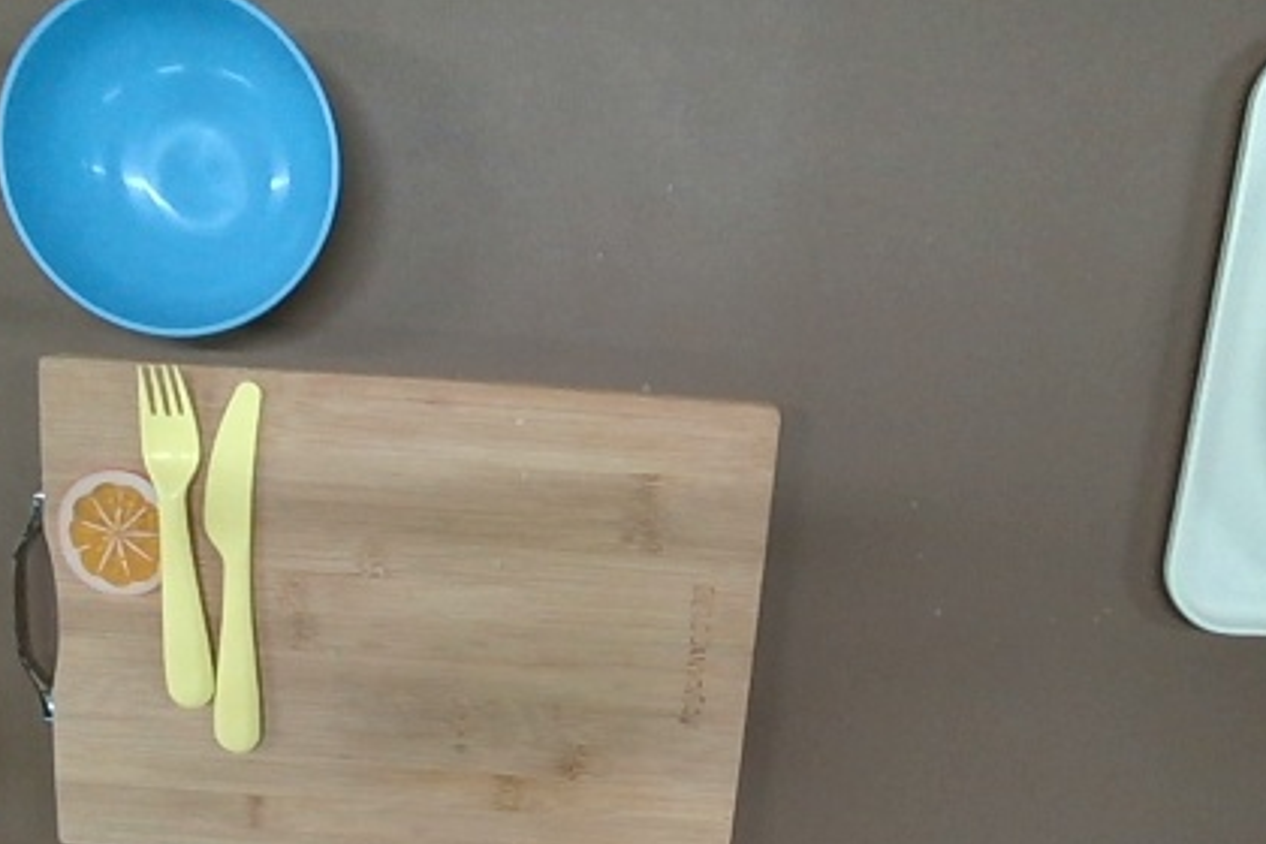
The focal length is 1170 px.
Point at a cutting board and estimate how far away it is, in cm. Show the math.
Pixel: (444, 631)
Edges: (53, 599), (754, 649)
Size in the image = sqrt((754 - 53)**2 + (649 - 599)**2) = 703 px
True size ~ 32.4 cm
Depth = focal length * true size / size in the image = 1170 * 32.4 / 703 = 53.9 cm
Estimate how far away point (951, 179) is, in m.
0.503
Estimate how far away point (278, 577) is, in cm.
53.5
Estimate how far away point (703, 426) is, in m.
0.517
